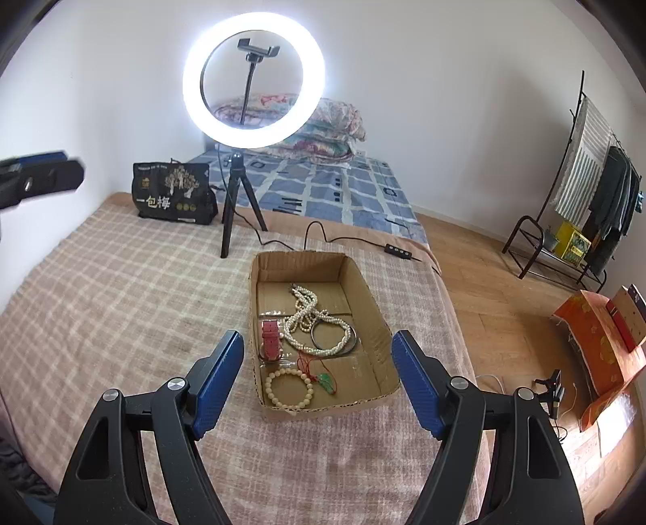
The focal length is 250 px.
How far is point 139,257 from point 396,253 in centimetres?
57.3

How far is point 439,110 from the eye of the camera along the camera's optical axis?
122.0 centimetres

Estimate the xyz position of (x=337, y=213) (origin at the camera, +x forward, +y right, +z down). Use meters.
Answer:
(0.726, 0.058, -0.164)

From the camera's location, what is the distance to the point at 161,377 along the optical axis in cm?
25.6

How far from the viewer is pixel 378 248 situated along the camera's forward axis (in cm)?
58.3

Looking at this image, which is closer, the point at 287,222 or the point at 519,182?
the point at 287,222

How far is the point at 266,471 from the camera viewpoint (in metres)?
0.200

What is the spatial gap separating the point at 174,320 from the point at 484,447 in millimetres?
516

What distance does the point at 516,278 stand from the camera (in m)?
1.266

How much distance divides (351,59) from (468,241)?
143.0 centimetres

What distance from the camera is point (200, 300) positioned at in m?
0.371

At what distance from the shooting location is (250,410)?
10.09 inches

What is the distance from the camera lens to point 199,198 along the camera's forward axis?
19.74 inches

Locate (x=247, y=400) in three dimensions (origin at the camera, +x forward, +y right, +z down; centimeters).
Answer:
(26.6, -8.6, 16.1)

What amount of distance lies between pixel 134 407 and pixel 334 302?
367 millimetres

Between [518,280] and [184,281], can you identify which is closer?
[184,281]

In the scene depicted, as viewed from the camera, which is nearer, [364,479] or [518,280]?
[364,479]
